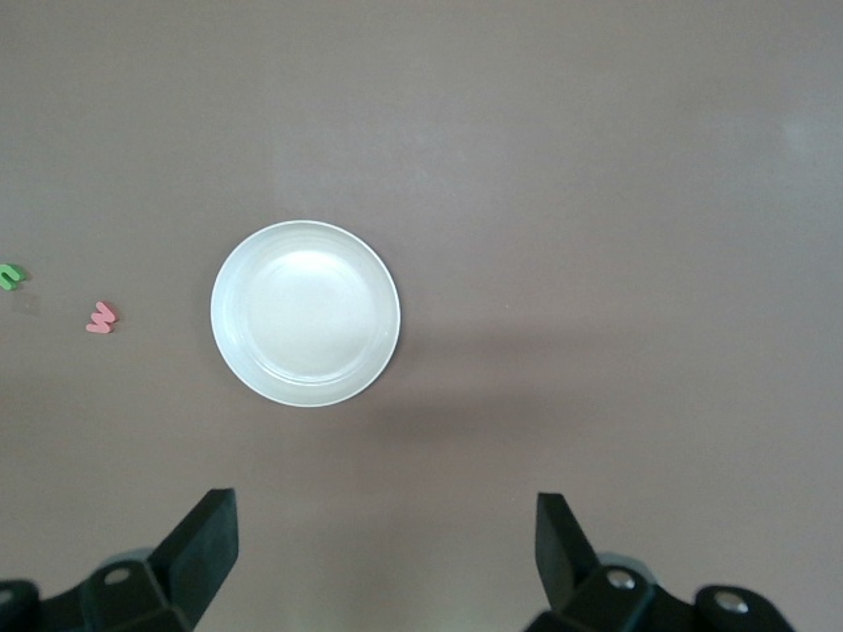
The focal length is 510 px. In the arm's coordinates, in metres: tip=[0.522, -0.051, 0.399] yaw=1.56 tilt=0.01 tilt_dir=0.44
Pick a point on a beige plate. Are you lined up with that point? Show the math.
Beige plate: at (304, 312)
Where the gripper would land: (409, 326)
Error right in the image ≈ -0.114 m
Error up in the image ≈ 0.017 m
Image right, in the arm's axes = (cos(yaw), sin(yaw)) = (cos(1.56), sin(1.56)) = (0.011, 1.000)
Image up, in the arm's axes = (-sin(yaw), cos(yaw)) = (-1.000, 0.011)
Move = error right × image right + error up × image up = -0.114 × (0.011, 1.000) + 0.017 × (-1.000, 0.011) = (-0.018, -0.114) m
New position = tip + move = (0.522, -0.051) + (-0.018, -0.114) = (0.504, -0.165) m
Distance to move = √((-0.018)² + (-0.114)²) = 0.115 m
Lined up (within 0.02 m)? 0.115 ≥ 0.02, so no
